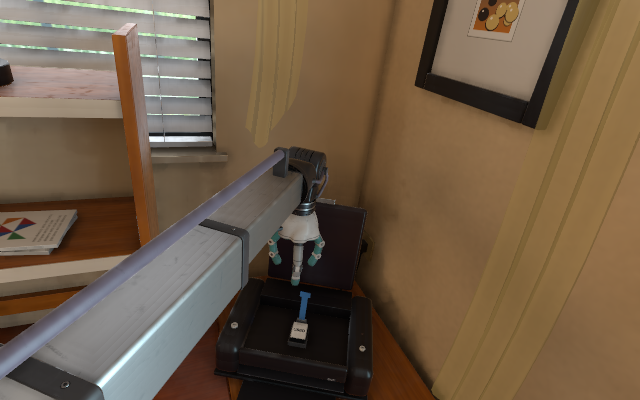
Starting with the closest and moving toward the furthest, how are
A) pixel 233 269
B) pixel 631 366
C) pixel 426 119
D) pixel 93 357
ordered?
pixel 93 357 → pixel 233 269 → pixel 631 366 → pixel 426 119

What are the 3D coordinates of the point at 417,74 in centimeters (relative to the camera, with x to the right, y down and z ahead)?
(25.5, -32.8, 92.6)

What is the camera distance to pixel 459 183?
845 mm

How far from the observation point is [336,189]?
1263 millimetres

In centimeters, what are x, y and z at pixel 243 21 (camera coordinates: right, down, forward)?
(-19.6, -45.7, 90.7)

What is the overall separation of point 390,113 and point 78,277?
1011mm

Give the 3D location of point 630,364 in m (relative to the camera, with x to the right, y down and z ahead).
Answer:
(0.476, 0.252, 0.543)

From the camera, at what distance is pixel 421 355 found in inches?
40.59

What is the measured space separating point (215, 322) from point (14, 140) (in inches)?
26.69

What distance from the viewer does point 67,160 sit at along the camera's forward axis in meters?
0.830

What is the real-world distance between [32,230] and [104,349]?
2.110 ft

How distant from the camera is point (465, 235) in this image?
839mm

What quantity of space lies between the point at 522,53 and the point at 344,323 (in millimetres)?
790

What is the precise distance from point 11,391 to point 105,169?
30.19 inches

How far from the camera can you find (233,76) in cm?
96.1

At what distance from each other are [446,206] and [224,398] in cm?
72.4

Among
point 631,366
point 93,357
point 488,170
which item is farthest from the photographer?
point 488,170

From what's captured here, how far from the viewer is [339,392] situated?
901mm

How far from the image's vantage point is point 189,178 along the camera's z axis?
3.443 ft

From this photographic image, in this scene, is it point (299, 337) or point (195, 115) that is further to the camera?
point (195, 115)

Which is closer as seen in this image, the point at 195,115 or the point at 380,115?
the point at 195,115

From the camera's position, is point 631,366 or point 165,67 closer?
point 631,366

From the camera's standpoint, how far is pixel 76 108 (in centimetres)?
56.5
